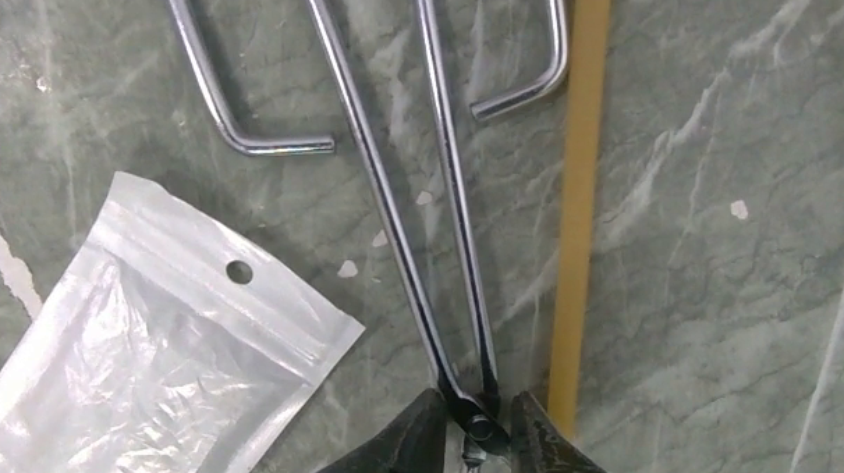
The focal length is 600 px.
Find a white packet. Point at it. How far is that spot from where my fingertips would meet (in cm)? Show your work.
Where the fingertips would meet: at (476, 398), depth: about 14.9 cm
White packet: at (169, 365), depth: about 13.9 cm
Ahead = object depth - fingertip depth = 13.9 - 14.9 = -1.0 cm
Right of the fingertips: about -7.1 cm
Down from the fingertips: about -0.9 cm
Total distance = sqrt(ahead^2 + right^2 + down^2) = sqrt((-1.0)^2 + (-7.1)^2 + (-0.9)^2) = 7.2 cm
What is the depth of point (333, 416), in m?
0.151
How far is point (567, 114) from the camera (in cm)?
13.1
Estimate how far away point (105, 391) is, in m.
0.140
